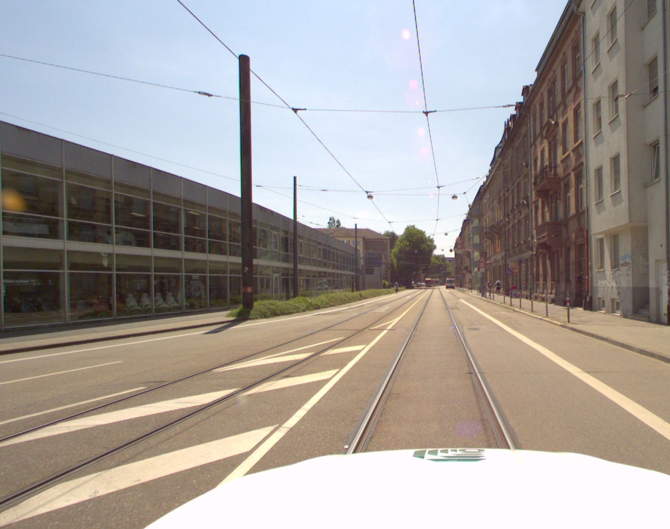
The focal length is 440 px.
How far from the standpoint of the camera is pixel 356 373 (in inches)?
300

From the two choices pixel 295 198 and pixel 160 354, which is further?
pixel 295 198

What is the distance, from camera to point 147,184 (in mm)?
23711

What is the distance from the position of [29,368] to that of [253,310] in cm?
1230

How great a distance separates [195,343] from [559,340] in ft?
32.5

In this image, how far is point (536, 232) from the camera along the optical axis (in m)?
26.4

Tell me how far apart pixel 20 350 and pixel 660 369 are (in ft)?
50.8

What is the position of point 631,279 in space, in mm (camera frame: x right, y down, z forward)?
(11028, 531, 14396)

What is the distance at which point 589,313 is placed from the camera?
1761cm

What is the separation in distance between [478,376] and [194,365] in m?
5.57

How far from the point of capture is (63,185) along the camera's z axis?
20.1 metres

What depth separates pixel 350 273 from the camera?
6603 cm

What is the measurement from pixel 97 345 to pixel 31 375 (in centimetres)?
539

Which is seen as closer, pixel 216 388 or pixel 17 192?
pixel 216 388

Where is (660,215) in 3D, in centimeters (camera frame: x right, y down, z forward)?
(1050, -163, 1237)

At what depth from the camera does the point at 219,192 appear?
28.9m

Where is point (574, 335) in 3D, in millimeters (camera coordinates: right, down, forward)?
(6829, 2002, 11366)

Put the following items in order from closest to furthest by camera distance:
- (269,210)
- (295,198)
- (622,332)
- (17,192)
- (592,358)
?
(592,358)
(622,332)
(17,192)
(269,210)
(295,198)

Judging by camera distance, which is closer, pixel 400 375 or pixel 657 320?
pixel 400 375

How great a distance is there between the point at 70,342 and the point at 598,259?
64.6ft

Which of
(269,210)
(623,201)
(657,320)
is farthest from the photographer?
(269,210)

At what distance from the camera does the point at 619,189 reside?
14.4 metres

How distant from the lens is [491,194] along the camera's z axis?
56.1 metres
